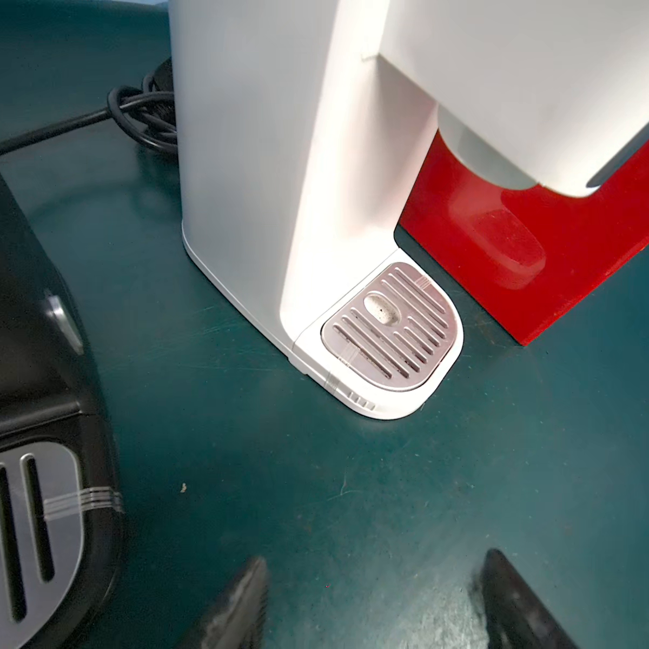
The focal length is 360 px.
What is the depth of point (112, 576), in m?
0.146
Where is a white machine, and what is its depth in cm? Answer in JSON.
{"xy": [313, 86], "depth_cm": 12.2}
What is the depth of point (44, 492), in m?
0.141
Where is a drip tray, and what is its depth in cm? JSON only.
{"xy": [389, 334], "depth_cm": 22.7}
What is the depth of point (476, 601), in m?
0.193
